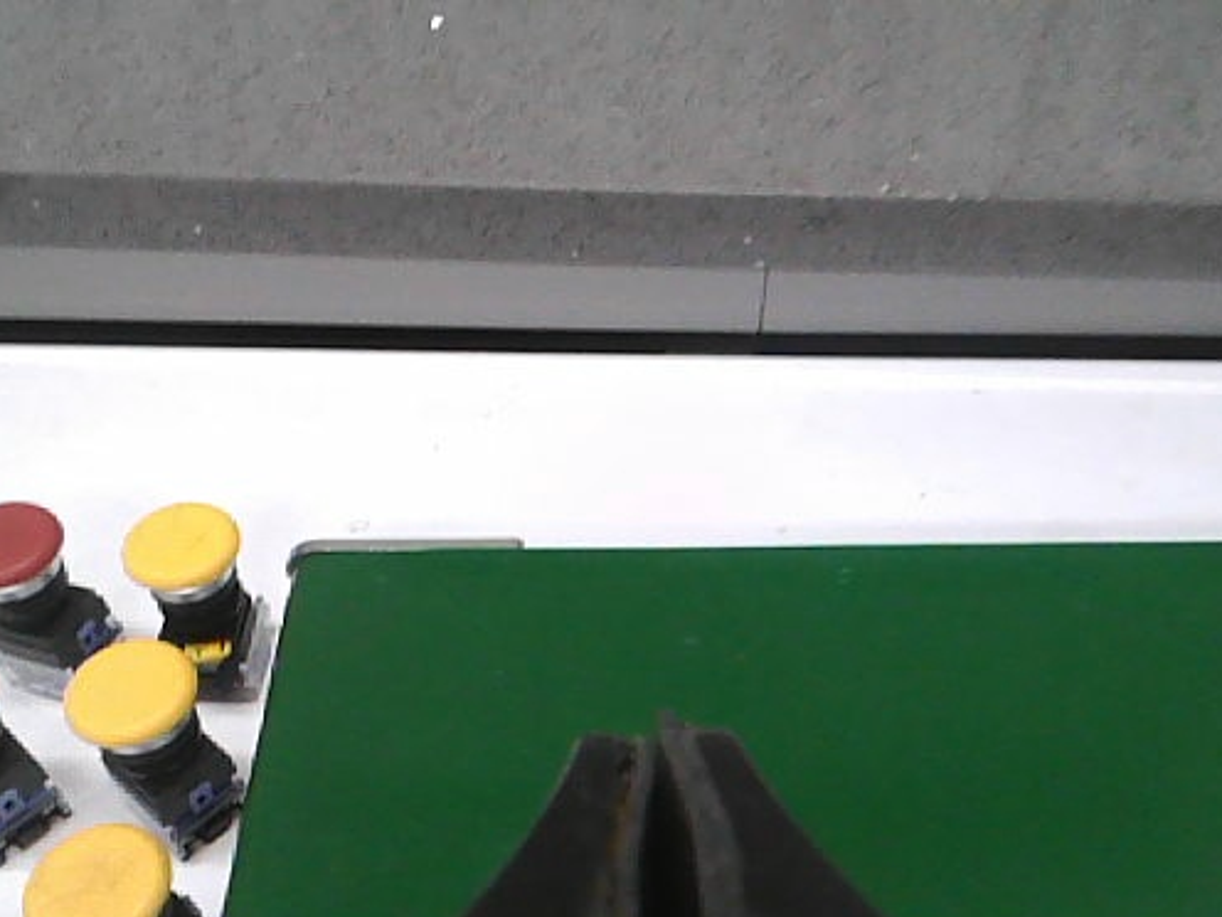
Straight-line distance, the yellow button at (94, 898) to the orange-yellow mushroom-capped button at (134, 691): 2.6 inches.
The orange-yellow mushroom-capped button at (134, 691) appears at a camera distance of 14.5 inches.
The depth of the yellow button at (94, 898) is 12.9 inches.
